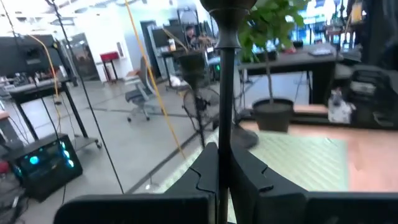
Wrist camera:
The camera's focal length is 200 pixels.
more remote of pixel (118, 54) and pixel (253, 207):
pixel (118, 54)
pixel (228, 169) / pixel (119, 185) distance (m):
2.0
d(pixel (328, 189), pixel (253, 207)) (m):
0.2
